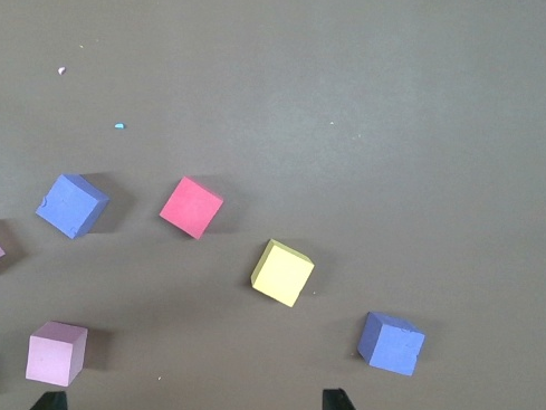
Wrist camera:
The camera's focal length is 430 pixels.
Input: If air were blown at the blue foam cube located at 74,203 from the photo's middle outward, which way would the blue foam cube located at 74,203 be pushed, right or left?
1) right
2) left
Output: 2) left
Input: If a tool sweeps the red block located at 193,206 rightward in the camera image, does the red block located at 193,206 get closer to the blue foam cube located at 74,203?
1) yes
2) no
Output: 2) no
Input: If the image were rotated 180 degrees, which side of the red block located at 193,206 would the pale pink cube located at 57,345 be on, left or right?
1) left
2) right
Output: 2) right
